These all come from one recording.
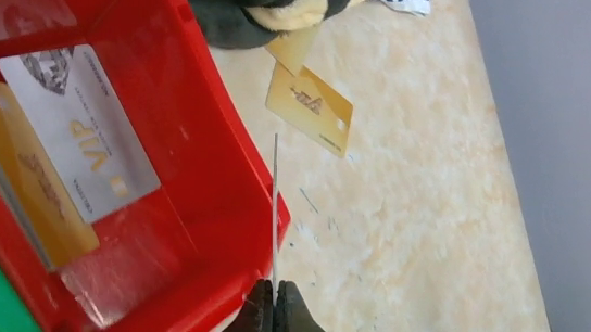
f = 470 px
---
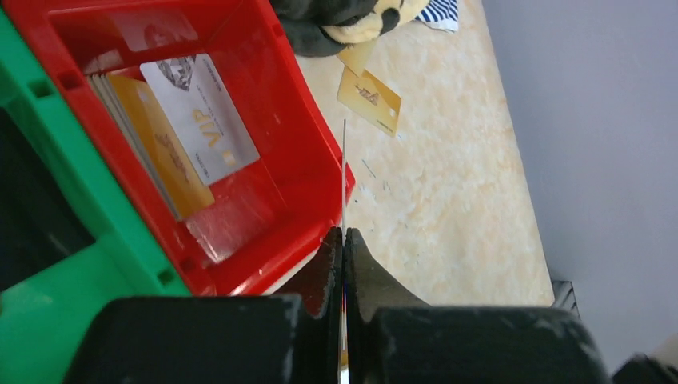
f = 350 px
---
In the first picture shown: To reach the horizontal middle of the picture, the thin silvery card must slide right.
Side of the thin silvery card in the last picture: left.
